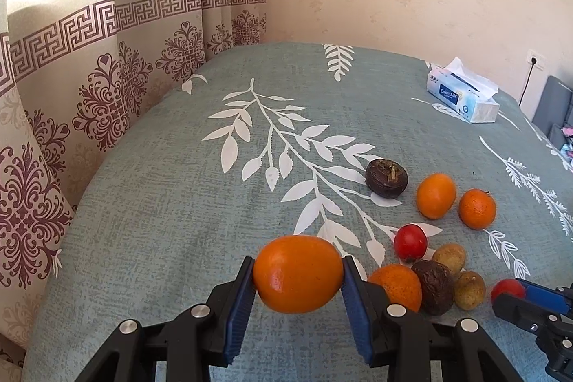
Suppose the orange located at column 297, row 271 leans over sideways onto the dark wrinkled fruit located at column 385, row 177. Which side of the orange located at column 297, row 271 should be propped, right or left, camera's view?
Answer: Right
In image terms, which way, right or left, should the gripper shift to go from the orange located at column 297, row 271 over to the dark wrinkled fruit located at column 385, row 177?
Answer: Right
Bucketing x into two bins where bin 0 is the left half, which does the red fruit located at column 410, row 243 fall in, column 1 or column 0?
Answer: Column 1
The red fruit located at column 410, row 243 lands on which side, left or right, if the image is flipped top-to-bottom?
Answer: Right
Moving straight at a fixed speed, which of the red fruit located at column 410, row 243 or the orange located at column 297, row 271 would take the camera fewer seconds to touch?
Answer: The orange
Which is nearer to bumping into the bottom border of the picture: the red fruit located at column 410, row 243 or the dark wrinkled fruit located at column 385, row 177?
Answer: The red fruit
